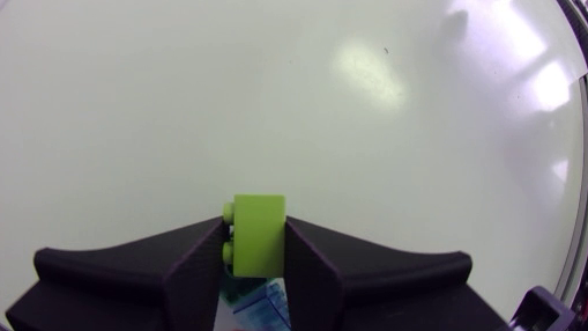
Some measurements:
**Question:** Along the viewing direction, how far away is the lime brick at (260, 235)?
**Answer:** approximately 3.9 inches

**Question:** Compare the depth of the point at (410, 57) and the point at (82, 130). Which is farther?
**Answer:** the point at (410, 57)

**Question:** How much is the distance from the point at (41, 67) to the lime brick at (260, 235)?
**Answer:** approximately 10.1 inches

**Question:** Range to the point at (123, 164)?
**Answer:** approximately 5.6 inches

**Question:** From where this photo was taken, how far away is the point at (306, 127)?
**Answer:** approximately 6.3 inches

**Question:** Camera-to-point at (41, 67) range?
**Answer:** approximately 5.8 inches

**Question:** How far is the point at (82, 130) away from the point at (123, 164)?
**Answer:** approximately 1.9 inches

